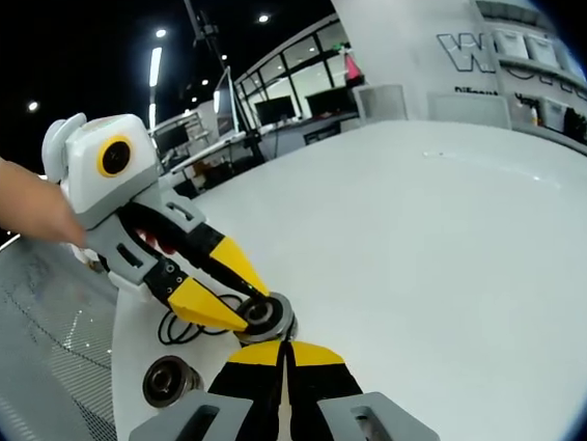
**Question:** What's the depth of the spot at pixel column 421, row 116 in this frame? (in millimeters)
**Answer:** 1633 millimeters

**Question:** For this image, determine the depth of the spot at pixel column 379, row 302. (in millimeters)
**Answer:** 136 millimeters

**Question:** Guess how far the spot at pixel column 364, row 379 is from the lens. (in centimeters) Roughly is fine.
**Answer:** 9 centimeters

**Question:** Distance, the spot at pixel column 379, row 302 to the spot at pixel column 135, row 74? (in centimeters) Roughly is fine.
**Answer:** 349 centimeters

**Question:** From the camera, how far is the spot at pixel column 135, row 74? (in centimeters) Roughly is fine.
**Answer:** 189 centimeters

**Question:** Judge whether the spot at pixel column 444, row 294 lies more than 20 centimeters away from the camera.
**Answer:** no

